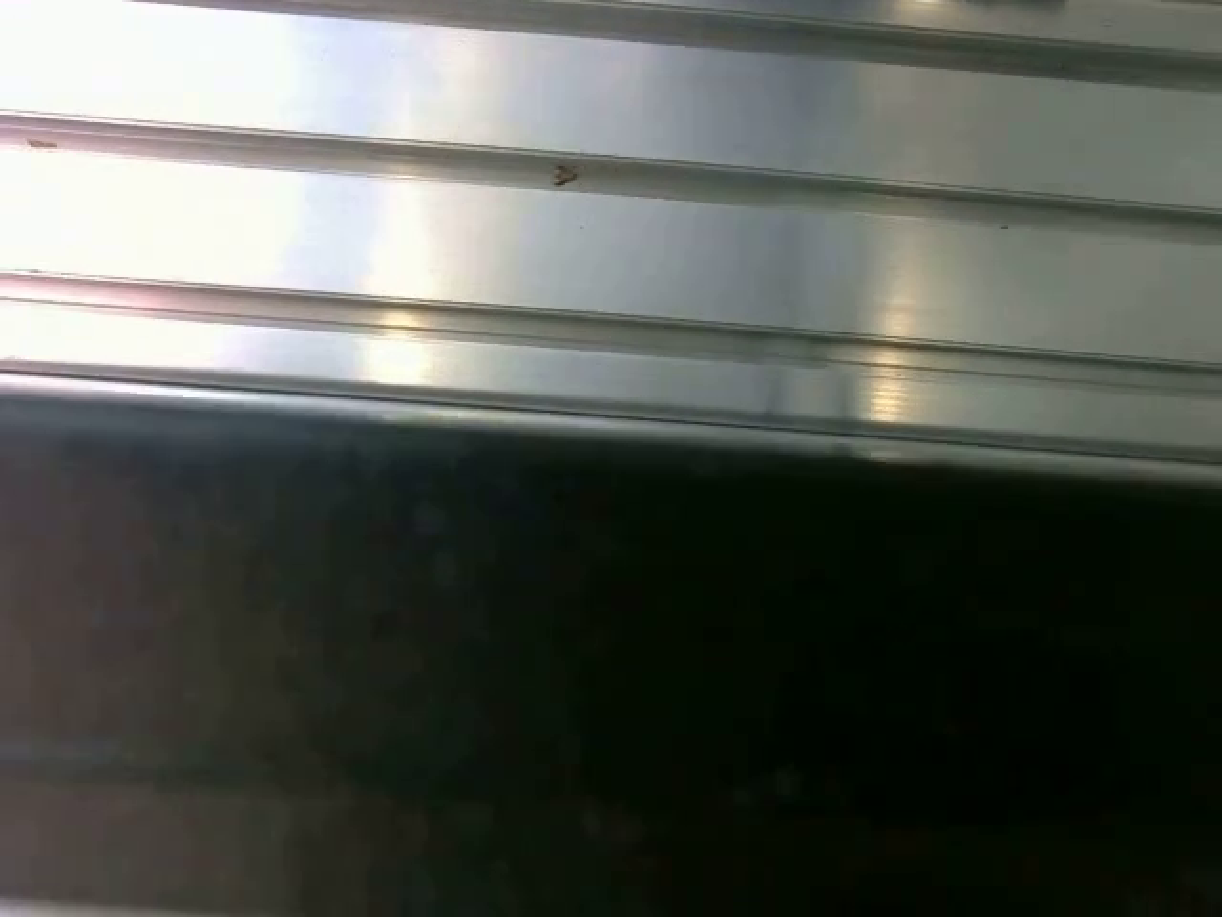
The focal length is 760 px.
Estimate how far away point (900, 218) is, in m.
0.196
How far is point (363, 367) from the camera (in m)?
0.197
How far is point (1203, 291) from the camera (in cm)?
19.7
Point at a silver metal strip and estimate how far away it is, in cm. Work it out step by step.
Pixel: (172, 65)
Opposite edges: (606, 156), (616, 42)
Span in the image = √((616 - 606)² + (156 - 42)²) = 114 px
Actual span ≈ 2.9 cm
Depth = focal length · actual span / span in the image = 760 · 2.9 / 114 = 19.3 cm
